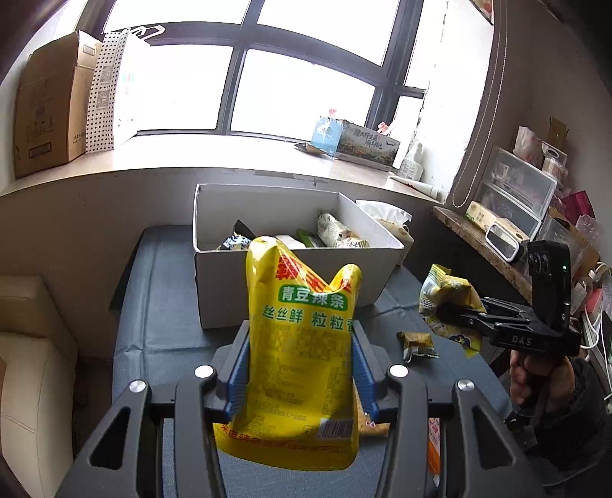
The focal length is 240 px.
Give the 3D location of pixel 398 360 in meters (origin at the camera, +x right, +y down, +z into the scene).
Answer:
(0.143, 0.140, 0.307)

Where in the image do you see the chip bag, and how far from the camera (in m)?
(451, 295), 0.194 m

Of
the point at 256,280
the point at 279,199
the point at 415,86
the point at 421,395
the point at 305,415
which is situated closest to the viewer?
the point at 421,395

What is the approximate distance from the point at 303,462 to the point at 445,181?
934 millimetres

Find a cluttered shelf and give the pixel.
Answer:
(516, 199)

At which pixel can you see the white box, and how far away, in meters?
(223, 287), 0.249 meters

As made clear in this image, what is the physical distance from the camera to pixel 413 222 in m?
0.730

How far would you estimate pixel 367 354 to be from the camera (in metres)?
0.091

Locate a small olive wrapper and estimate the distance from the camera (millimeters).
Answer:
(417, 344), 304 millimeters

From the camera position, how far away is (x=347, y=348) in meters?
0.103

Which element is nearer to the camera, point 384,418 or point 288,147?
point 384,418

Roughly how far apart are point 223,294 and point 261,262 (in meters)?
0.152

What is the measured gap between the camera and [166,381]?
0.680ft

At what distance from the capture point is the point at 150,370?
209mm

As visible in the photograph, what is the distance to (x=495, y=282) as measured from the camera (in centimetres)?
88.4

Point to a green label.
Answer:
[312,298]

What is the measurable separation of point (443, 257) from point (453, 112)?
0.640 metres

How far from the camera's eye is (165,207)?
0.425 m

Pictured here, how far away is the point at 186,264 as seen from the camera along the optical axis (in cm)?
36.8

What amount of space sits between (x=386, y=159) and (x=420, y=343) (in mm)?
852

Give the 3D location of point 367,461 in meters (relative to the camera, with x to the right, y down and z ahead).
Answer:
(0.071, 0.211, 0.181)
